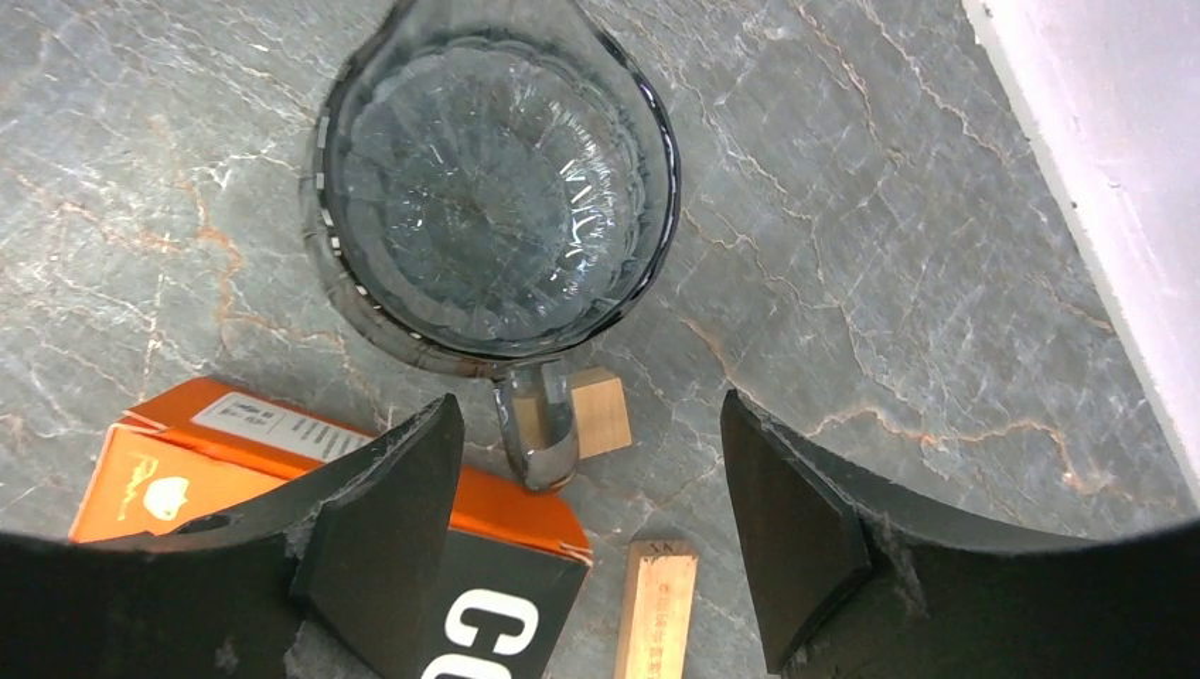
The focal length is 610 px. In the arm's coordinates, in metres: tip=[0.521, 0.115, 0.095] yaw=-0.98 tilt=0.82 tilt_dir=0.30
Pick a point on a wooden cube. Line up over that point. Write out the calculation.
Wooden cube: pixel (602, 410)
Going straight down, the gripper lands at: (526, 362)
Offset right in the picture ≈ 0.022 m
Offset up in the picture ≈ -0.014 m
Picture right, in the arm's axes = (cos(yaw), sin(yaw)) = (cos(-0.98), sin(-0.98)) = (0.557, -0.830)
Picture up, in the arm's axes = (-sin(yaw), cos(yaw)) = (0.830, 0.557)
Move = offset right × picture right + offset up × picture up = 0.022 × (0.557, -0.830) + (-0.014) × (0.830, 0.557) = (0.001, -0.026) m
Goal = tip + move = (0.521, 0.115) + (0.001, -0.026) = (0.522, 0.089) m
Distance to move = √(0.001² + (-0.026)²) = 0.026 m
Lined up to begin with (within 0.02 m)? 0.026 ≥ 0.02, so no
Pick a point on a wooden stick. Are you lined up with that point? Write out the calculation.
Wooden stick: pixel (654, 616)
Going straight down, the gripper lands at: (526, 362)
Offset right in the picture ≈ 0.047 m
Offset up in the picture ≈ -0.102 m
Picture right, in the arm's axes = (cos(yaw), sin(yaw)) = (cos(-0.98), sin(-0.98)) = (0.557, -0.830)
Picture up, in the arm's axes = (-sin(yaw), cos(yaw)) = (0.830, 0.557)
Move = offset right × picture right + offset up × picture up = 0.047 × (0.557, -0.830) + (-0.102) × (0.830, 0.557) = (-0.058, -0.096) m
Goal = tip + move = (0.521, 0.115) + (-0.058, -0.096) = (0.463, 0.019) m
Distance to move = √((-0.058)² + (-0.096)²) = 0.112 m
Lined up (within 0.02 m)? 0.112 ≥ 0.02, so no
